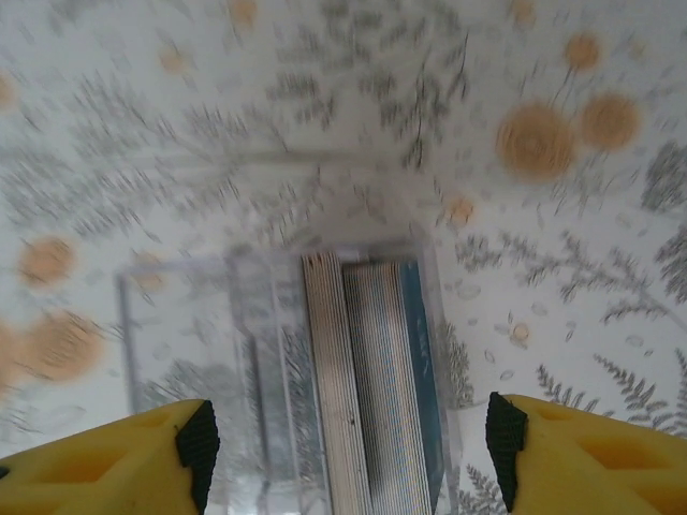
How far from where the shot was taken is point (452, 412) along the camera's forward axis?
0.644 feet

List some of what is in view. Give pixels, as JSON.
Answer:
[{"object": "credit cards", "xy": [370, 376]}, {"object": "clear box", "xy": [184, 323]}]

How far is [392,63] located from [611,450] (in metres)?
0.186

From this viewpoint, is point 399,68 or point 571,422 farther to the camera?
point 399,68

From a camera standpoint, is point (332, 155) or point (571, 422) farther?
point (332, 155)

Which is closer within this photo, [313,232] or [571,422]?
[571,422]

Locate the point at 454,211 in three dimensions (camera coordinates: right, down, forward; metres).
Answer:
(0.052, -0.022, 0.202)

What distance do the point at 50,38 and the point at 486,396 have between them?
263 mm

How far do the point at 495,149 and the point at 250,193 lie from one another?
12.1 centimetres

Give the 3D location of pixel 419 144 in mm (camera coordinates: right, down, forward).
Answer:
(35, -55, 203)

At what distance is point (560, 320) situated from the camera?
20.4cm

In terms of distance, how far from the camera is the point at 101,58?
193mm

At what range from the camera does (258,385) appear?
19.0 centimetres

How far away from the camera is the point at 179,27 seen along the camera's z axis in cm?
19.7

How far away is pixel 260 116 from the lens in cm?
19.7

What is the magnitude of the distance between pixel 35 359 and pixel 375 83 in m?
0.200

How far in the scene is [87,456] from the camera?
0.069 m

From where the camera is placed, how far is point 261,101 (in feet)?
0.649
